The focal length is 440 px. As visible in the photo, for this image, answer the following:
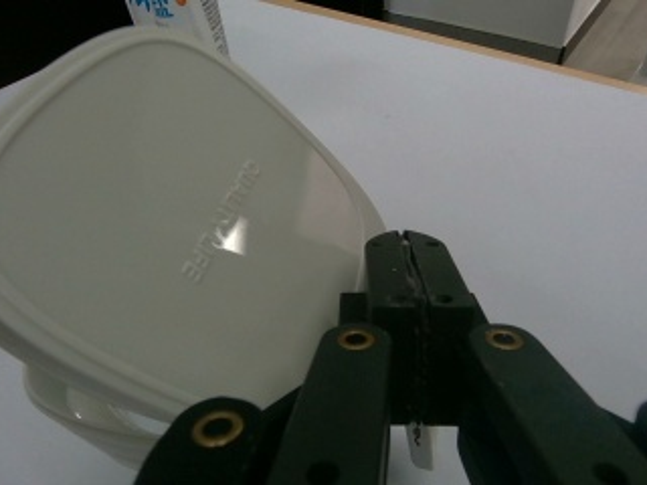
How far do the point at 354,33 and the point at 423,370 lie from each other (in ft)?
1.450

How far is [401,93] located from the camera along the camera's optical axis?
36.9cm

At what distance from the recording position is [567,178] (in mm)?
279

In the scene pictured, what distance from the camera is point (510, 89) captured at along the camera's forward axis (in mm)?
354

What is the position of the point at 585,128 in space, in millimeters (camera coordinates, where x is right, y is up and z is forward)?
(195, 85, 309)

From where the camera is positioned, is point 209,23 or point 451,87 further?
point 451,87

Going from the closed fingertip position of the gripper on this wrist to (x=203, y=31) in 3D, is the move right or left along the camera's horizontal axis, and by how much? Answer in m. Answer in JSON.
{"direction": "left", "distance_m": 0.098}

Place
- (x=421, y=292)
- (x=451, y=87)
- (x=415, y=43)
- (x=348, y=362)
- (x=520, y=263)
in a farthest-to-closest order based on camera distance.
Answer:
1. (x=415, y=43)
2. (x=451, y=87)
3. (x=520, y=263)
4. (x=421, y=292)
5. (x=348, y=362)

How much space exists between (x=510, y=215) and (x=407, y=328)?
0.697 feet

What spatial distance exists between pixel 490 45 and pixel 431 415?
176.4 centimetres

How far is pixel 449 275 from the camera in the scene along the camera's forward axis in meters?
0.091

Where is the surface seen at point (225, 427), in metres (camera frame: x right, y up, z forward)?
(-0.013, -0.025, 0.060)

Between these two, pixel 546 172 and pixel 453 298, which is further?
pixel 546 172

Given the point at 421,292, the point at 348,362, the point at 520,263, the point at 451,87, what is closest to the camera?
the point at 348,362

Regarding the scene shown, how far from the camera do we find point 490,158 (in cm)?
30.2

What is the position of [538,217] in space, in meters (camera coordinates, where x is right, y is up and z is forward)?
(0.134, 0.016, 0.261)

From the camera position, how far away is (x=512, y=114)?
0.332 m

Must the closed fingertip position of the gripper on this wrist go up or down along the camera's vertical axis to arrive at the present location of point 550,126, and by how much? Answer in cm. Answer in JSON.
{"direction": "up", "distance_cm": 9.6}

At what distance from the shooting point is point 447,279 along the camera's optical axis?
8.9cm

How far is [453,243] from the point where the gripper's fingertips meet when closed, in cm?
15.9

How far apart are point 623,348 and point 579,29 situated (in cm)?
173.2

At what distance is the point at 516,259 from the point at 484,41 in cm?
159.4

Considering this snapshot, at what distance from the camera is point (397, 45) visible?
42.5 cm

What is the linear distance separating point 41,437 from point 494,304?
9.12 inches

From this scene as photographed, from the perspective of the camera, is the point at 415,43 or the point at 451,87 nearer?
the point at 451,87

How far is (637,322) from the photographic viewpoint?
0.208 metres

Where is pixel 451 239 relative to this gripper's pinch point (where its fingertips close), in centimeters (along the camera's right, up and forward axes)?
(5.9, 1.0, 14.9)
